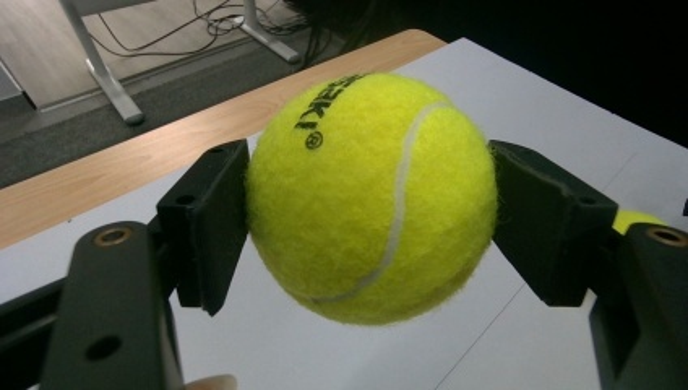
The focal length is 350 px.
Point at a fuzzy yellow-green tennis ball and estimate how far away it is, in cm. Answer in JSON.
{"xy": [370, 186], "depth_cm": 7.8}
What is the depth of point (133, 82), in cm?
157.9
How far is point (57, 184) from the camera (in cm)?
36.0
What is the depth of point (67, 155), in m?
1.255
